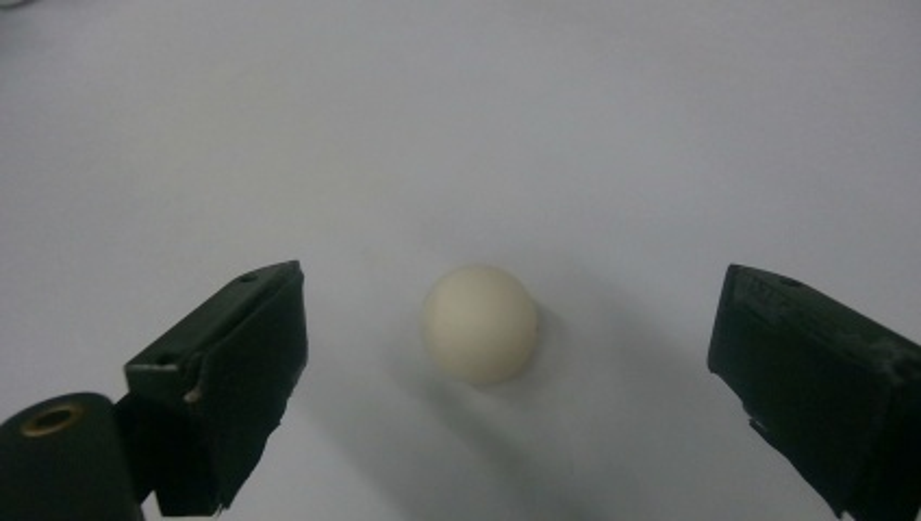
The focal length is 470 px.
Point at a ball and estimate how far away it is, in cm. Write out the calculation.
Pixel: (481, 324)
Edge pixels: (481, 265), (481, 385)
Size in pixels = 385 - 265 = 120 px
Actual size: about 3.9 cm
Depth = focal length * actual size / size in pixels = 470 * 3.9 / 120 = 15.3 cm
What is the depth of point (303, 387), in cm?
17.5
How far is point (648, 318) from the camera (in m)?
0.181
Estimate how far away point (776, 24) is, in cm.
26.3
